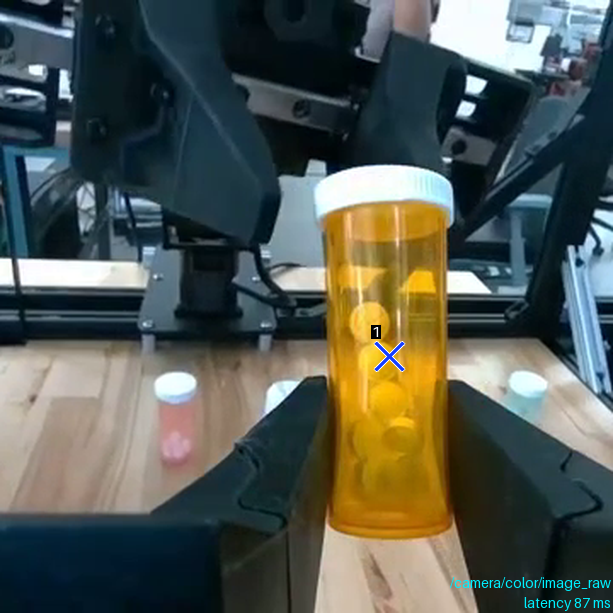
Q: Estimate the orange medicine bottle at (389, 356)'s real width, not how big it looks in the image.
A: To grasp the orange medicine bottle at (389, 356), the gripper must open about 2.1 cm.
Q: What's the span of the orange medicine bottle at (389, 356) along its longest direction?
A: End to end, the orange medicine bottle at (389, 356) spans about 5.6 cm.
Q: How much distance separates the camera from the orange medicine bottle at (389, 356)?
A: The photo places the orange medicine bottle at (389, 356) at a depth of 9.4 cm.
